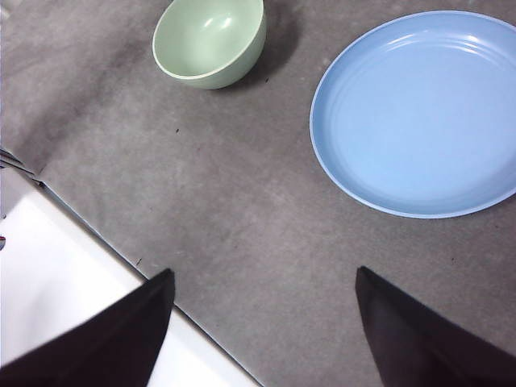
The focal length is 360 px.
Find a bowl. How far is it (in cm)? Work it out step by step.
Position in the image: (210, 40)
Opposite edges: (151, 44), (264, 44)
Size in pixels = 264 - 151 = 113 px
Actual size ~ 13.6 cm
Depth = focal length * actual size / size in pixels = 360 * 13.6 / 113 = 43.3 cm
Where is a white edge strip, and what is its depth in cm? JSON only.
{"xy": [57, 266], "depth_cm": 43.1}
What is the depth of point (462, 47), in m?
0.35
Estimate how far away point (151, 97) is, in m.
0.47
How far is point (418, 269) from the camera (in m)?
0.30
